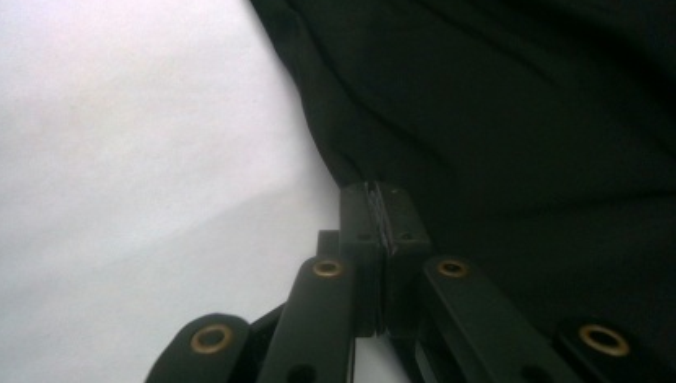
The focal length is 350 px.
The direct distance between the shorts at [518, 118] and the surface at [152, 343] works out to 5.7 in.
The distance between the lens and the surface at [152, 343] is 4.0 in.
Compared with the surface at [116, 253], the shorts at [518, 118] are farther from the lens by 1.0 in.
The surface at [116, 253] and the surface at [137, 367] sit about 1.3 in from each other.
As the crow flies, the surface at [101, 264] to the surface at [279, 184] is 2.4 in.
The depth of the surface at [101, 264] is 4.2 in.
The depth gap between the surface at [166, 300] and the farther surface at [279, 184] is 0.8 in.
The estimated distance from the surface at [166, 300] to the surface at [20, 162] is 2.6 in.
